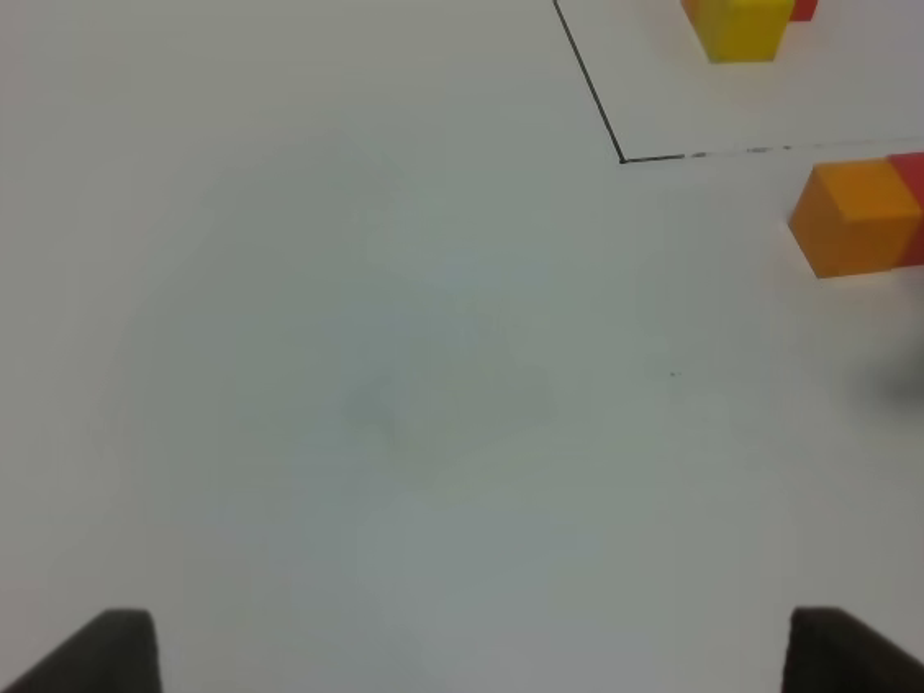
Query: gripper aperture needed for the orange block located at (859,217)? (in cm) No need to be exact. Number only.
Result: 6
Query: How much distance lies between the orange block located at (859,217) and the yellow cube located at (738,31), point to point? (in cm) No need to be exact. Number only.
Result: 17
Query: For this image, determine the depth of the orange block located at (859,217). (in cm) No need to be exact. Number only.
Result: 46
